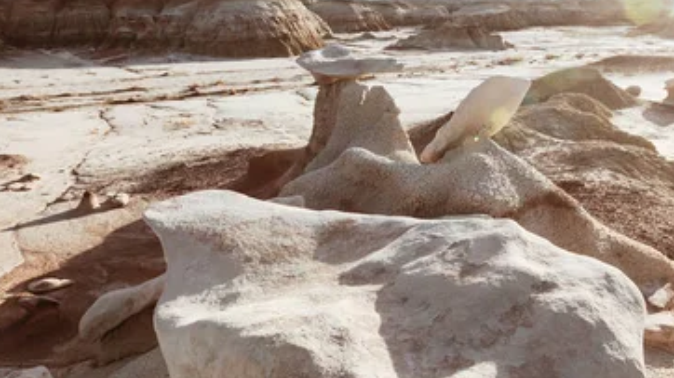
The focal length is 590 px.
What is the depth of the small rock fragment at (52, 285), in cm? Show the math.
Endpoints: (27, 291), (72, 279)
Actual size ≈ 33.1 cm
Apparent size = √((72 - 27)² + (291 - 279)²) = 47 px
Depth = focal length × actual size / apparent size = 590 × 33.1 / 47 = 415.5 cm
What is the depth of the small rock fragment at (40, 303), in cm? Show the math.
Endpoints: (16, 302), (60, 302)
Actual size ≈ 29.6 cm
Apparent size = 60 - 16 = 44 px
Depth = focal length × actual size / apparent size = 590 × 29.6 / 44 = 396.9 cm
